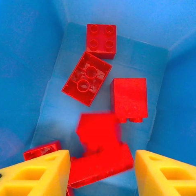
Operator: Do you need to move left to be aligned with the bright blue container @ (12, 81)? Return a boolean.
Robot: True
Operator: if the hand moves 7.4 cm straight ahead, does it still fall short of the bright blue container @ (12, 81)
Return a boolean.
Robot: False
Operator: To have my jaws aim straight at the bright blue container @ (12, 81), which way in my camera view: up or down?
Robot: Up
